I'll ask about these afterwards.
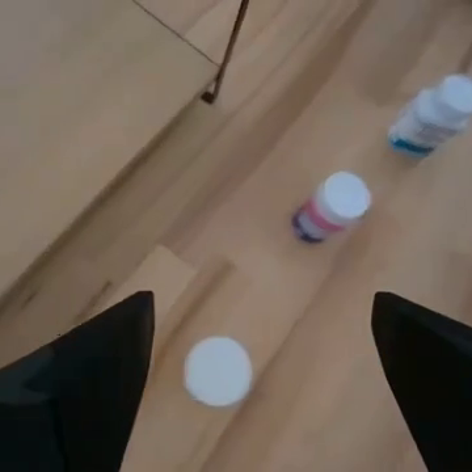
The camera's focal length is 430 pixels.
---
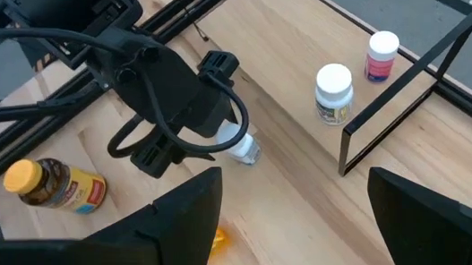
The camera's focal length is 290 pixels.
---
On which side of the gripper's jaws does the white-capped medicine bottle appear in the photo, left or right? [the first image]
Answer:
right
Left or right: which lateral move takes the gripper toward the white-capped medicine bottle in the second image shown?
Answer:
right
